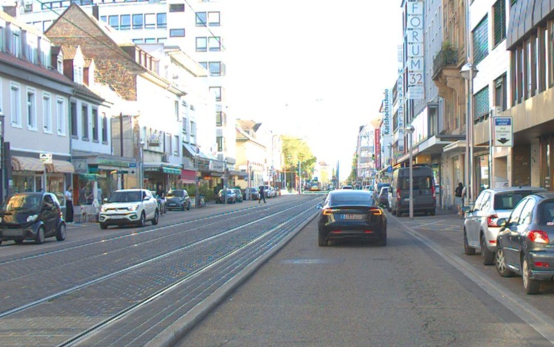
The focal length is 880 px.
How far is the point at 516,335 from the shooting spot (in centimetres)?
928

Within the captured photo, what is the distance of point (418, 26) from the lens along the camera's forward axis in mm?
71073

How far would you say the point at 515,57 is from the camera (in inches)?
1345

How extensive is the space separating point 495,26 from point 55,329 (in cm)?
3247

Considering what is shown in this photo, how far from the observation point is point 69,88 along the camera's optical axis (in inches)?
2106

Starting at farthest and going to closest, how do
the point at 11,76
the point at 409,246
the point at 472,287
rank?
the point at 11,76 > the point at 409,246 > the point at 472,287

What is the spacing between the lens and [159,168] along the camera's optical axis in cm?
7239

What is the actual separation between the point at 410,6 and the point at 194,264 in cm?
5694

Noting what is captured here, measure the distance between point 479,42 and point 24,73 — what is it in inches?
906

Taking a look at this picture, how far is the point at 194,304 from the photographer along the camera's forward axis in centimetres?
1128

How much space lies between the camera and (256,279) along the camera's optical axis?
1519 centimetres

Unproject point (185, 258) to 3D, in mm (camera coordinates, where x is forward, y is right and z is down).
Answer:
(18845, -1911, 1716)

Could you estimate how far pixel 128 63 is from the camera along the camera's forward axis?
72279 millimetres

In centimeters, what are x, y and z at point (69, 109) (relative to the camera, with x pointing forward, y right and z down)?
(5425, -1230, -360)

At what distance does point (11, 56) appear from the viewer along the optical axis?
46969mm

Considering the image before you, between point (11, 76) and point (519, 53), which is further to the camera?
point (11, 76)

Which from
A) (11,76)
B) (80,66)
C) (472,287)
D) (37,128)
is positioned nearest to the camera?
(472,287)

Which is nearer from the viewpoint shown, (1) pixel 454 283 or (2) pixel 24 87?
(1) pixel 454 283

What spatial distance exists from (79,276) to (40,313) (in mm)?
4595

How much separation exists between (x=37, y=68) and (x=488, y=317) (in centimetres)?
4339

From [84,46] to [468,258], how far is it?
5844cm

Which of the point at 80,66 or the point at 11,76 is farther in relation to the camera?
the point at 80,66

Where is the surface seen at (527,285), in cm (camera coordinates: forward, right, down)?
(1258, 366, 156)
